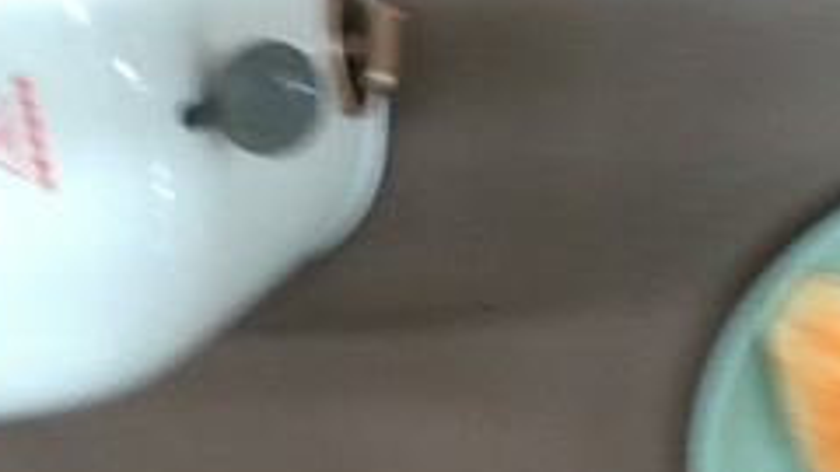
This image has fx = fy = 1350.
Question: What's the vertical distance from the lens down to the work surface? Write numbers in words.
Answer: Forty centimetres

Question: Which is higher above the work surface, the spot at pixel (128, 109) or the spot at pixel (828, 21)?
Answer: The spot at pixel (128, 109)

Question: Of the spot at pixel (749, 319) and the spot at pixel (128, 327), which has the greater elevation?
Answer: The spot at pixel (128, 327)

